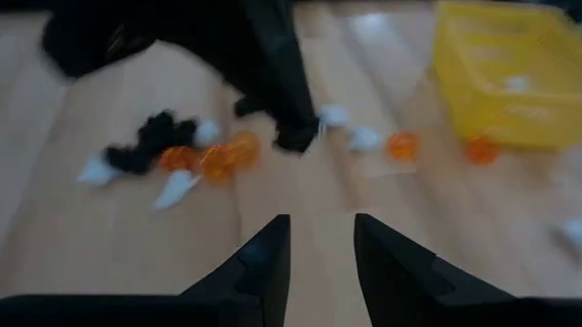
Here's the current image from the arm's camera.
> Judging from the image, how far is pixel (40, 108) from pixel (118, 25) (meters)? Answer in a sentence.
The straight-line distance between pixel (40, 108) and pixel (118, 25) is 0.183 metres.
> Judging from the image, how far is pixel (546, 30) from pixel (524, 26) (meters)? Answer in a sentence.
The straight-line distance between pixel (546, 30) and pixel (524, 26) is 0.019 metres.
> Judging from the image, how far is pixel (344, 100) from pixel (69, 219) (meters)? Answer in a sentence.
The straight-line distance between pixel (344, 100) and pixel (69, 219) is 0.230 metres.
